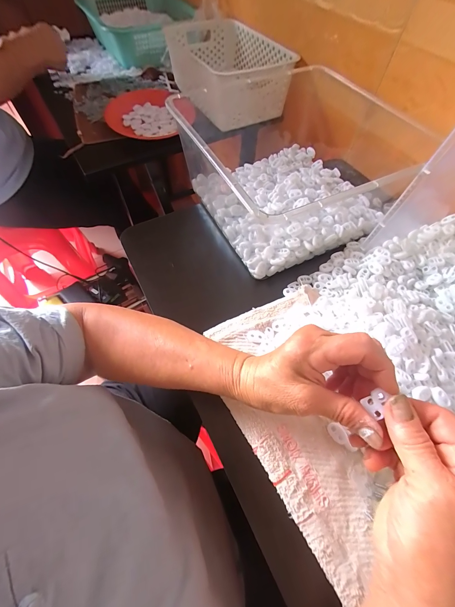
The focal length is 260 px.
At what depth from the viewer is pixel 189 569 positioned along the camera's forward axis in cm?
21.8

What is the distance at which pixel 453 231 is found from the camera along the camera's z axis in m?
0.39

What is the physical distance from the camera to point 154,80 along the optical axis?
2.354 ft

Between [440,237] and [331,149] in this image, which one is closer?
[440,237]

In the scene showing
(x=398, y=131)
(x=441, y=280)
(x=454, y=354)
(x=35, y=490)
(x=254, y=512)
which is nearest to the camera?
(x=35, y=490)

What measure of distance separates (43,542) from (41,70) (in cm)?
95.5

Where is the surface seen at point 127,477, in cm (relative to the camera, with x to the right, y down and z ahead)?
(-8.6, 15.1, 22.5)

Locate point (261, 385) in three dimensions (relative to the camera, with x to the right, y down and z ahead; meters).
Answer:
(0.030, 0.071, 0.226)

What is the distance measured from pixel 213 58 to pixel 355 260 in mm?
748

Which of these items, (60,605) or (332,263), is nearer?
(60,605)

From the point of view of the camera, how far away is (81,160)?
53.8cm

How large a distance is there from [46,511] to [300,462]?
0.22 m

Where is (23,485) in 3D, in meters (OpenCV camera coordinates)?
(-0.136, 0.121, 0.173)

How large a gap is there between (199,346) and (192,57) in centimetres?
84.3

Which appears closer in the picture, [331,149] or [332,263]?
[332,263]

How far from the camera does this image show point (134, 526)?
20.0cm

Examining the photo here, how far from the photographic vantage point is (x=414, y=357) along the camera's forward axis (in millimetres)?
298

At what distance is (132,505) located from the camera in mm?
210

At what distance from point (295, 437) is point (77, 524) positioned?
207mm

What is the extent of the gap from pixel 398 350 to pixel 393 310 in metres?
0.06

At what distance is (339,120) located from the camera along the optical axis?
0.51 m

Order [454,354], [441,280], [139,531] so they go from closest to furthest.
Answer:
[139,531], [454,354], [441,280]

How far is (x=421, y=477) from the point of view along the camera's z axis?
164mm
